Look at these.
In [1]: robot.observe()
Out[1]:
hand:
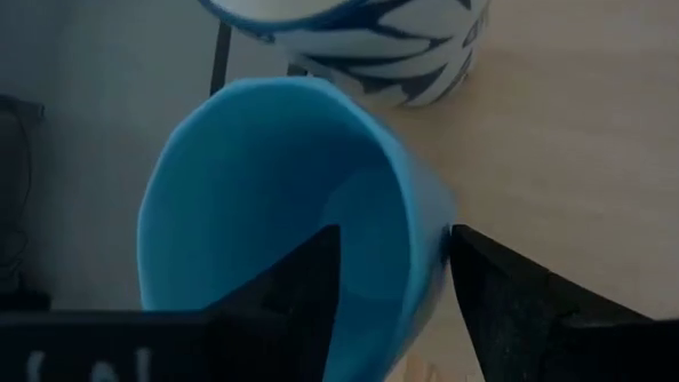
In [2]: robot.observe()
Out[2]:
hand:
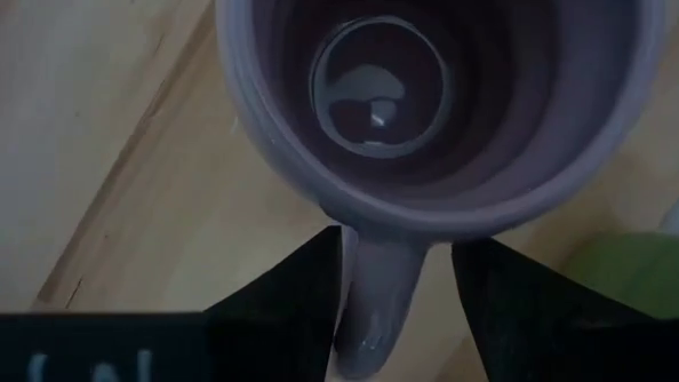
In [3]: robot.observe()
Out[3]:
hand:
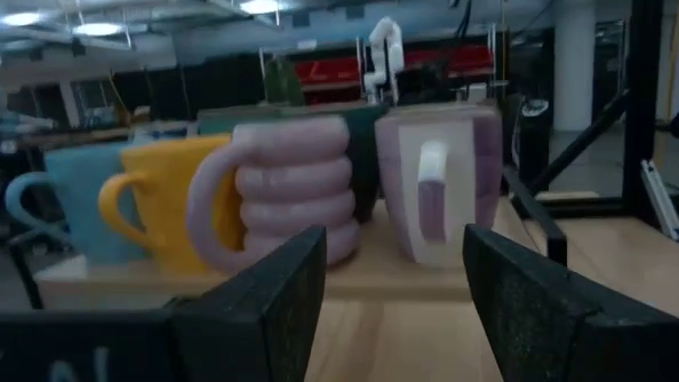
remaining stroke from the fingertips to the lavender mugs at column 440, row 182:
9 centimeters.
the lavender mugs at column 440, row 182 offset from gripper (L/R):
Right: 3 centimeters.
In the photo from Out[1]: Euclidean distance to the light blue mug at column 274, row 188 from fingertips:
5 centimeters.
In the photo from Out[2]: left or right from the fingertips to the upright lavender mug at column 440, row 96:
Right.
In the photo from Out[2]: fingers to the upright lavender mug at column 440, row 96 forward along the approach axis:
4 centimeters.
